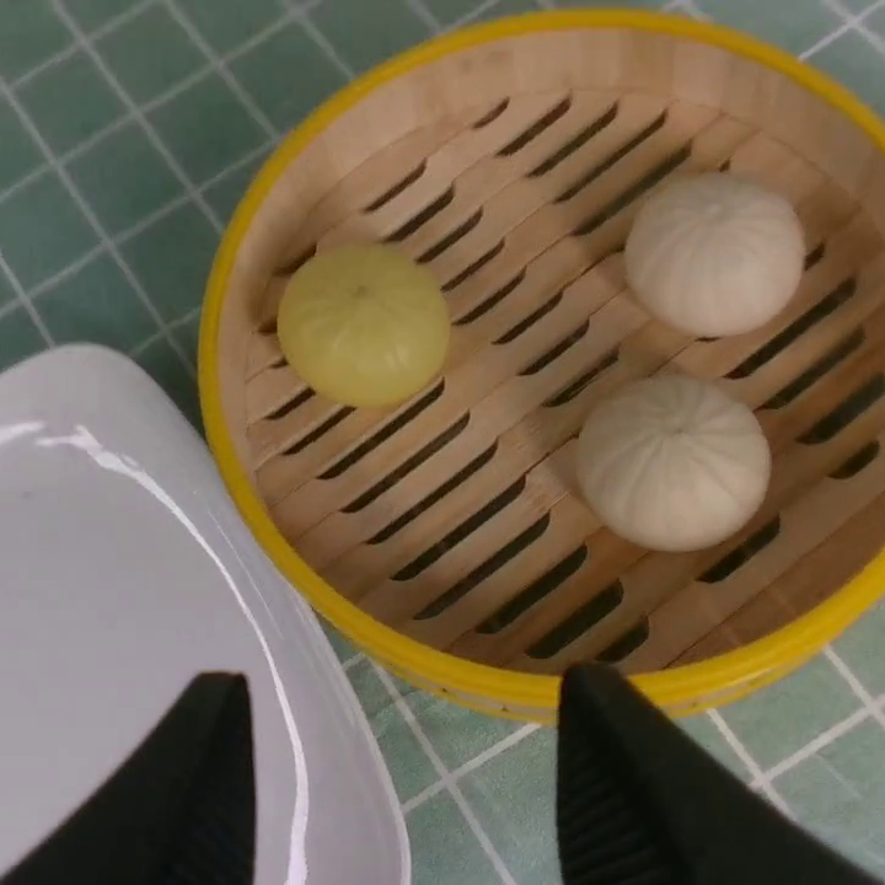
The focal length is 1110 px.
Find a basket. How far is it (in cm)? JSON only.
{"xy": [483, 157], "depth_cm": 39.8}
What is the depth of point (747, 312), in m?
0.34
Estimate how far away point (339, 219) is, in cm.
39.7
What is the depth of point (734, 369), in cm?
35.8
